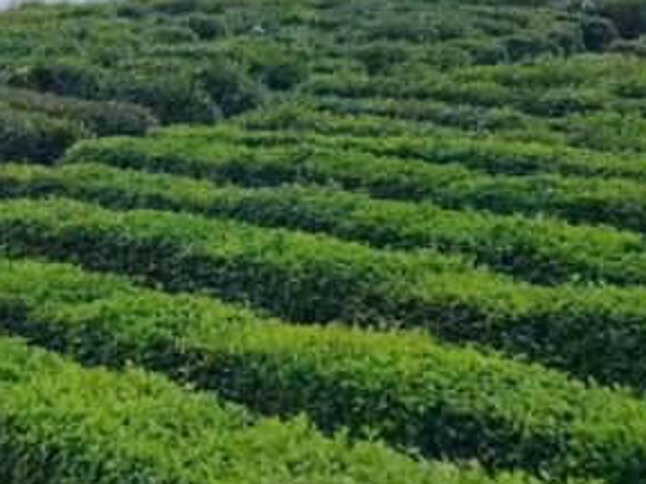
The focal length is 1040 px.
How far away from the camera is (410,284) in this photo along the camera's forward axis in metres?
8.17

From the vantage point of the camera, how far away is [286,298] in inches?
337

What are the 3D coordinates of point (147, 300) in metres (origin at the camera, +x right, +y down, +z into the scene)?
(-1.32, 0.44, 7.80)

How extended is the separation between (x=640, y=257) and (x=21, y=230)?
18.6 ft

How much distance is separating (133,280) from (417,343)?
3.26 m

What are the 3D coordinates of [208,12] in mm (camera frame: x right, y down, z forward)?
(-3191, -6386, 28599)

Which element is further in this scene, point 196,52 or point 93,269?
point 196,52

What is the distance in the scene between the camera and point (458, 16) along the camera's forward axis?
27.4 metres

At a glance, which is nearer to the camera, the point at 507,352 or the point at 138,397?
the point at 138,397

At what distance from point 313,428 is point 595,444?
1432 millimetres

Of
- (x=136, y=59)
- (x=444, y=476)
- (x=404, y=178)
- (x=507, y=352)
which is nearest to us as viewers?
(x=444, y=476)

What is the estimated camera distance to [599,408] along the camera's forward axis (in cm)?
585

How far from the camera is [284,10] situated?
28.3 meters

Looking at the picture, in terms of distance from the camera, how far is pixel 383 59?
2234 cm

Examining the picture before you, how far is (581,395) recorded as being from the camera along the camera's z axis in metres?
6.06

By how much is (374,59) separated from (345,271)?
1463 cm

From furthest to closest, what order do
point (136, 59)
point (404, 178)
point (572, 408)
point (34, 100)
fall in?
point (136, 59)
point (34, 100)
point (404, 178)
point (572, 408)

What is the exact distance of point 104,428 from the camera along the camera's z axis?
543 centimetres

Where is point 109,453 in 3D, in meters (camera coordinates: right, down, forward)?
(-1.07, 1.06, 5.24)

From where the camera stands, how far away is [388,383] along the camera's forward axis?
627 cm

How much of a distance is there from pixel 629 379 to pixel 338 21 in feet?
68.6

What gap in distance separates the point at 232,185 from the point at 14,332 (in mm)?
4879
